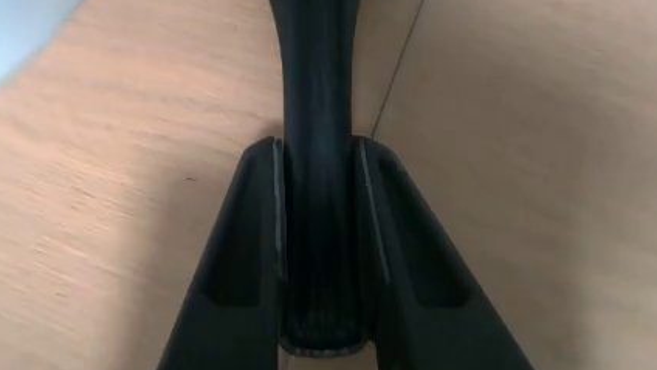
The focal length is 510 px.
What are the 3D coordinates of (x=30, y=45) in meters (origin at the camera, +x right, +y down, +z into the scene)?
(-0.095, -0.045, 0.151)

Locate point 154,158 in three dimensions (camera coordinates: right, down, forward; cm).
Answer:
(-5.4, -0.8, 15.1)

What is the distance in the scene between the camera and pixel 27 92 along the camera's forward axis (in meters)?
0.152

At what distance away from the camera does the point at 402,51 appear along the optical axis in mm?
162

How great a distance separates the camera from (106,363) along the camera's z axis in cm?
13.5

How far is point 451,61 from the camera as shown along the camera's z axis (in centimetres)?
16.3

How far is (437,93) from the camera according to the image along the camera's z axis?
16.2 centimetres

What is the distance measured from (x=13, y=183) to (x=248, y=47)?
0.084 m

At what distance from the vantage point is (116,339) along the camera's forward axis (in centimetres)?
13.7

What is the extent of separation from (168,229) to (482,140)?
0.100 meters

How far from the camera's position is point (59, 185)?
0.147 m

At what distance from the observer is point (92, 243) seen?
0.143m

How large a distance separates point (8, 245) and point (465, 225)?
13.5cm
